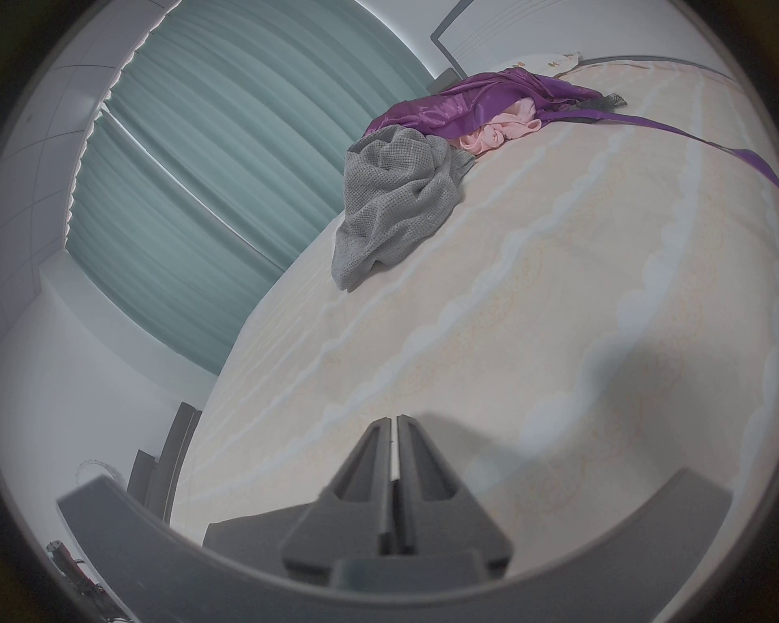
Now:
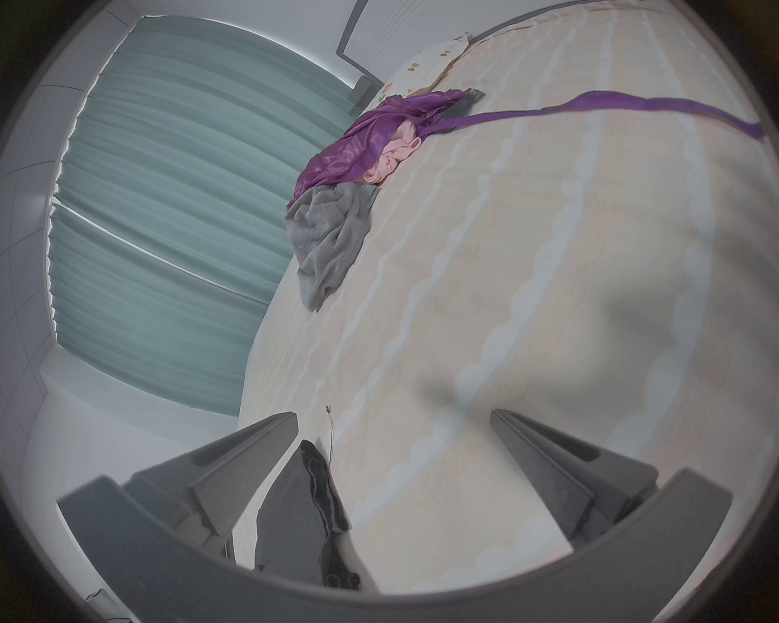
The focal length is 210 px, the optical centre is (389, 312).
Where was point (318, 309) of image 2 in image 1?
[352, 289]
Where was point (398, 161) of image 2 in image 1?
[506, 138]
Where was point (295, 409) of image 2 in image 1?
[280, 424]
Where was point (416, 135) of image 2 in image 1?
[536, 117]
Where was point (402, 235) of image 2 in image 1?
[548, 210]
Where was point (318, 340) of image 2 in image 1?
[345, 334]
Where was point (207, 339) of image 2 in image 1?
[211, 289]
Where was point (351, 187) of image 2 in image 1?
[445, 145]
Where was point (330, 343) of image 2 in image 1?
[369, 346]
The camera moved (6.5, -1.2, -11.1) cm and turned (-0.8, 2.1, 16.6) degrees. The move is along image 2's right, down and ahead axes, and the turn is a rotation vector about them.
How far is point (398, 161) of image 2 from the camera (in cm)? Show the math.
In image 1: (506, 138)
Lens distortion: too large to triangulate
Depth by eye ≈ 33.8 cm
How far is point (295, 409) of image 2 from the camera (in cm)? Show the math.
In image 1: (280, 424)
Lens distortion: too large to triangulate
Depth by eye ≈ 29.0 cm
